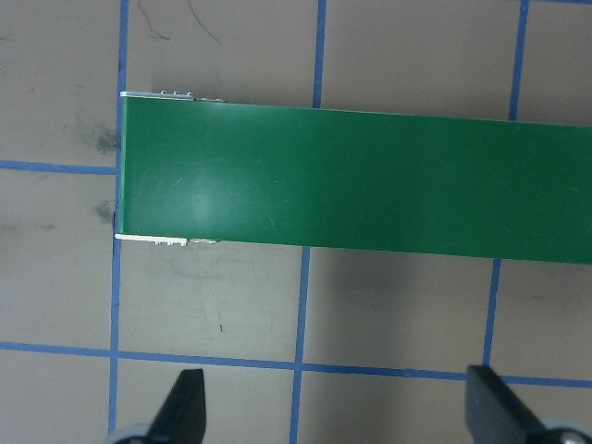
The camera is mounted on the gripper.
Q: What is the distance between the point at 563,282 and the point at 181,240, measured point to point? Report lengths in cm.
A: about 47.2 cm
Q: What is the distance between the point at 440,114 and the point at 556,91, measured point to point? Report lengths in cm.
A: about 14.3 cm
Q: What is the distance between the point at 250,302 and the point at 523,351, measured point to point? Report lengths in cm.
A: about 35.5 cm
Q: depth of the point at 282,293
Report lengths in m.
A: about 0.547 m
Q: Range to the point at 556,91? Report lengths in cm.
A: about 52.1 cm
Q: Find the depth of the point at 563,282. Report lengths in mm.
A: about 539 mm
